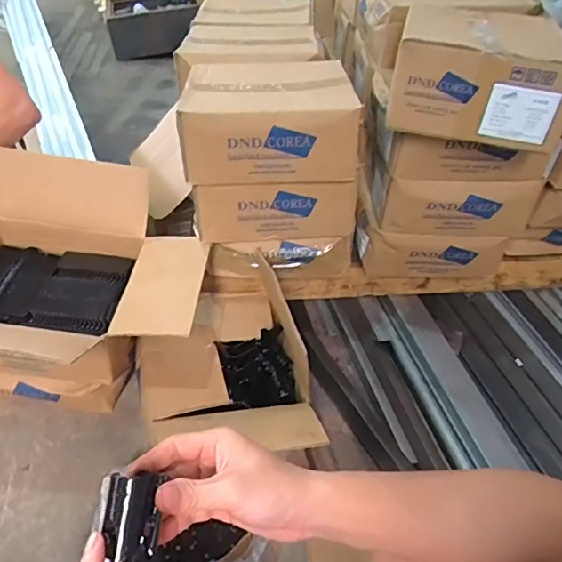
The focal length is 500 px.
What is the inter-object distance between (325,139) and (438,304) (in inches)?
22.42

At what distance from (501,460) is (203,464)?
2.348 ft

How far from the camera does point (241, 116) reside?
0.81m

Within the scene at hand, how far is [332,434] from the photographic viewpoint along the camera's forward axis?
1.01 m

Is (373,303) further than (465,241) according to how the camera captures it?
Yes

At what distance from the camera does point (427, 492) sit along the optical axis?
15.47 inches

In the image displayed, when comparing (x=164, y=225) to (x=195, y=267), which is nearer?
(x=195, y=267)

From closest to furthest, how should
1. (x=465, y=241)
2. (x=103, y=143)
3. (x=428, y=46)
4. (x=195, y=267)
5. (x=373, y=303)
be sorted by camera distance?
(x=428, y=46), (x=195, y=267), (x=465, y=241), (x=373, y=303), (x=103, y=143)

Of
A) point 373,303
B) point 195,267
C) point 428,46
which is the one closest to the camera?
point 428,46

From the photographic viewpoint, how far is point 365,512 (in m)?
0.39

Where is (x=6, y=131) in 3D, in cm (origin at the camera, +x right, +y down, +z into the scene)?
(-56.2, -30.7, 102.1)

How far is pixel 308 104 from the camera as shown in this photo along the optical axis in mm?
884

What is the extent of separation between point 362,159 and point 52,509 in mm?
929

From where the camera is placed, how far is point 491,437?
0.95m

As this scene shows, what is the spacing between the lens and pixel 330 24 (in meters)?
1.46

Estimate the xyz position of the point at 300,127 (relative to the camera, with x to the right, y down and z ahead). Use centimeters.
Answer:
(3.1, -25.3, 82.0)

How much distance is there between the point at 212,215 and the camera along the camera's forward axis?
3.115 ft

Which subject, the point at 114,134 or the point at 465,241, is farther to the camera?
the point at 114,134

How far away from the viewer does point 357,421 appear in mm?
998

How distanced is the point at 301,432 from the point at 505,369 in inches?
22.11

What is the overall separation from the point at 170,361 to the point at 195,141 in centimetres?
40.0

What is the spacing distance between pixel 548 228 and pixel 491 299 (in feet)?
0.69

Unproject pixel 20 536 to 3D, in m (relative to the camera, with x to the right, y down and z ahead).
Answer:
(-0.419, 0.412, 0.803)
